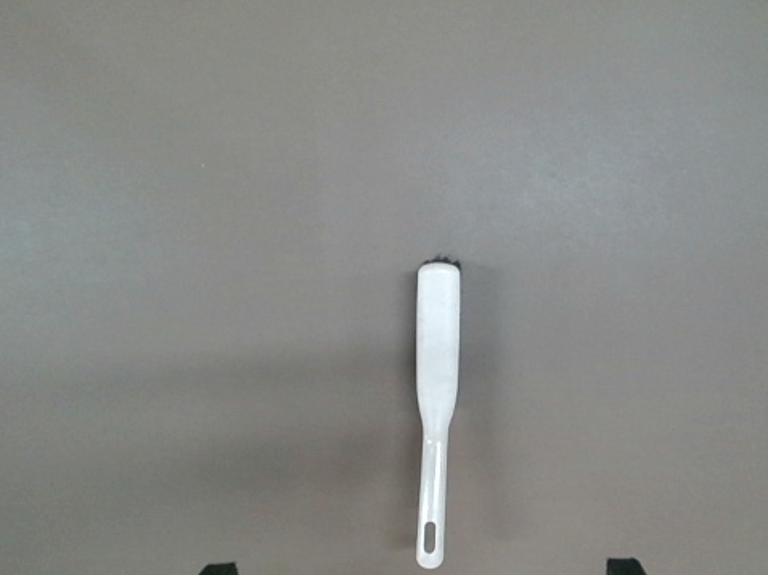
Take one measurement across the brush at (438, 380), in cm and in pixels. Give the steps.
Physical span ≈ 29.2 cm
Opposite edges: (438, 260), (438, 567)
Span in the image = 567 - 260 = 307 px
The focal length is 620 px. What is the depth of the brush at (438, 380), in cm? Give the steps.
Depth = focal length · physical span / span in the image = 620 · 29.2 / 307 = 59.0 cm
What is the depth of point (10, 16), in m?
0.573
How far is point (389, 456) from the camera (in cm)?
64.3
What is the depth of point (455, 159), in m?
0.592
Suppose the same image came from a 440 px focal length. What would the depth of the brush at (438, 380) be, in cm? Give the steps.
Depth = focal length · physical span / span in the image = 440 · 29.2 / 307 = 41.9 cm
